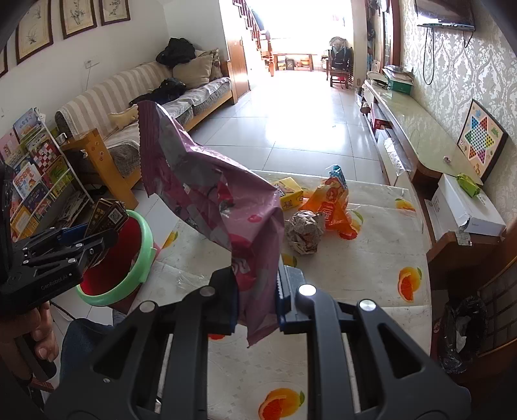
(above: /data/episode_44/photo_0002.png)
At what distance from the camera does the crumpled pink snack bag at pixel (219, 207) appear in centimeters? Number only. 9.0
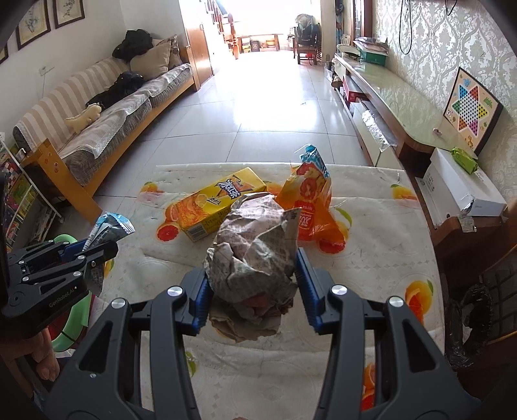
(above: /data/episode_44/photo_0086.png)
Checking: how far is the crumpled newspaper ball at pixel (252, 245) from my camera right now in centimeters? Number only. 8.7
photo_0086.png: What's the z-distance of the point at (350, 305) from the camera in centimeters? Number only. 6.2
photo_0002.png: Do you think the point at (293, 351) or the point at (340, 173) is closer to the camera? point at (293, 351)
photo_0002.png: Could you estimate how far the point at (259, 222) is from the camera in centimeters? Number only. 8.4
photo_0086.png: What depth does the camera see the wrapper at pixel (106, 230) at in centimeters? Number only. 15.5
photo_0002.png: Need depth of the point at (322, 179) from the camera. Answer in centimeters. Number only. 46.1
